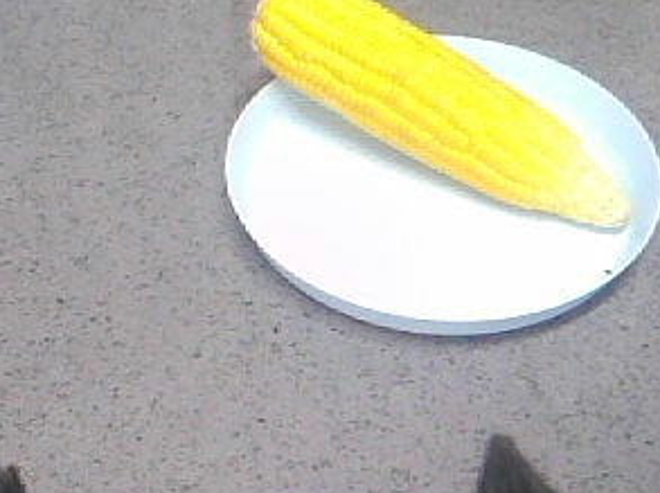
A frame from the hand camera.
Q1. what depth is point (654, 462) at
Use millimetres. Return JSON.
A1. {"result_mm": 388}

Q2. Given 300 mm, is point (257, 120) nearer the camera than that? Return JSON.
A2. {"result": false}

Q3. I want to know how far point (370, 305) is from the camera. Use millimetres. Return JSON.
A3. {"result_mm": 415}

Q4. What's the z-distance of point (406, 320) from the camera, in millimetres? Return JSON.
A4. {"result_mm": 415}

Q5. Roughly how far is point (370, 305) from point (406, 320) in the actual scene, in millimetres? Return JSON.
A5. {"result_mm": 15}

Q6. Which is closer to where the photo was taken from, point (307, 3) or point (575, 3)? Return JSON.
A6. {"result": "point (307, 3)"}

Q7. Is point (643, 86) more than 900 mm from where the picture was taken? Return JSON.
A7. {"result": false}

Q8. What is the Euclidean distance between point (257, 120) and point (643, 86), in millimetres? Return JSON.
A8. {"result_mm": 187}

